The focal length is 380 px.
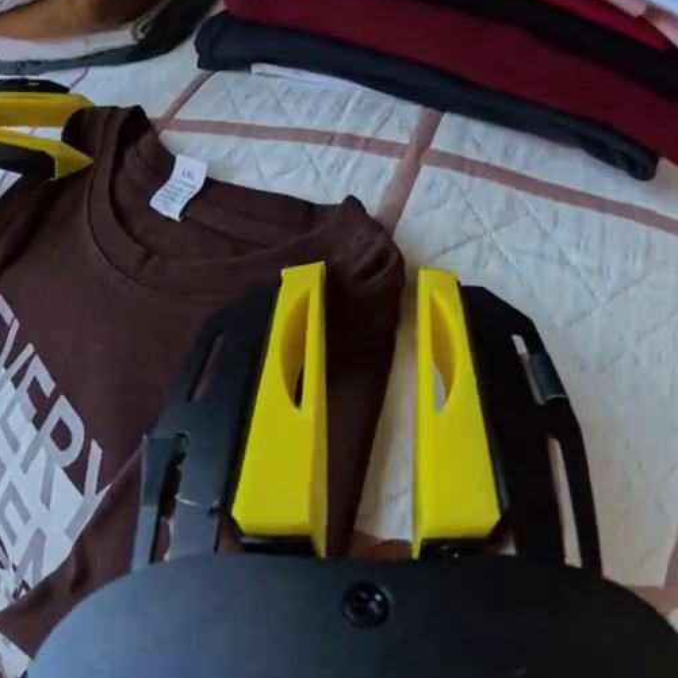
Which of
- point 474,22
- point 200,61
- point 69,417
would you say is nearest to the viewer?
point 474,22

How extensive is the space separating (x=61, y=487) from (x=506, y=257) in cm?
28.9

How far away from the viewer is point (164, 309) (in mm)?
211

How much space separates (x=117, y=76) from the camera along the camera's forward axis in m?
0.30

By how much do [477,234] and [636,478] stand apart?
6.08 inches

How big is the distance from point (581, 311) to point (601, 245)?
4.6 cm

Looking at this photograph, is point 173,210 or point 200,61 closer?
point 173,210

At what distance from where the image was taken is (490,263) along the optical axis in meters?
0.19

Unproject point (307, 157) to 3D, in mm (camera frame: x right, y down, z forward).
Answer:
(-21, -115, 226)

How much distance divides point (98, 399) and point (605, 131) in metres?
0.33

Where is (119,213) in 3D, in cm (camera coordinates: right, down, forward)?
(-15.6, -8.6, 23.6)

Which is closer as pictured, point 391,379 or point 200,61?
point 391,379

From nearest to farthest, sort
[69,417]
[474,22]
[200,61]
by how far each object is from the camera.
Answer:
1. [474,22]
2. [69,417]
3. [200,61]

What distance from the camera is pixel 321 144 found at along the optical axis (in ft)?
0.75

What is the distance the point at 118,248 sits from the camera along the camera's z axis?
227 millimetres

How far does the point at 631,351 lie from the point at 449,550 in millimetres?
170

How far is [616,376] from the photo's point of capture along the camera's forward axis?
160mm

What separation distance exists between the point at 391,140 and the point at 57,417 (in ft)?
0.89

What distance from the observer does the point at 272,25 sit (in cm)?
22.4

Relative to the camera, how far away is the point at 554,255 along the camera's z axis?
0.18 meters

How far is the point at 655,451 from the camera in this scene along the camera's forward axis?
5.75 inches

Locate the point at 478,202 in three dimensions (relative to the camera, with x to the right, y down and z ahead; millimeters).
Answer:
(79, -78, 199)

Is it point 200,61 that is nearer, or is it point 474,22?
point 474,22
